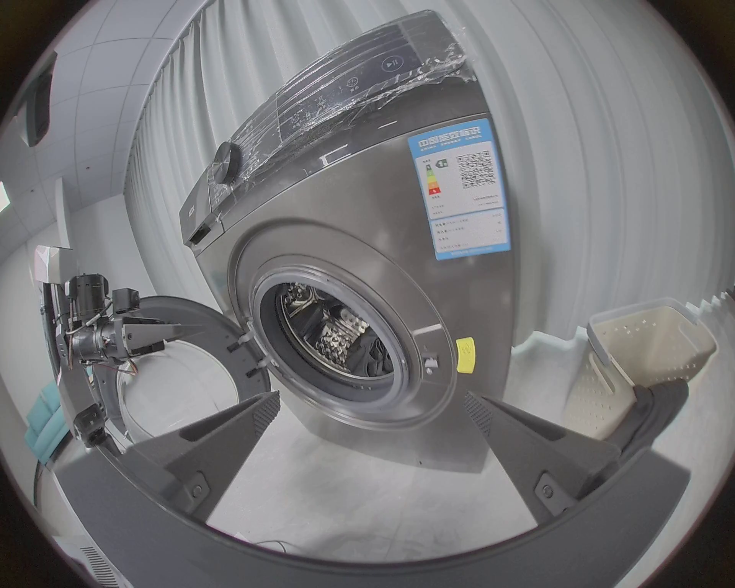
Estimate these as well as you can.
Report the depth value at the spot at (254, 329).
A: 16.1in
B: 27.8in
=> A
depth of the spot at (257, 331)
A: 10.4in
B: 15.9in
=> B
Find the distance between the spot at (446, 297) and the camera.
A: 7.6in
B: 3.9in
C: 14.6in
=> A
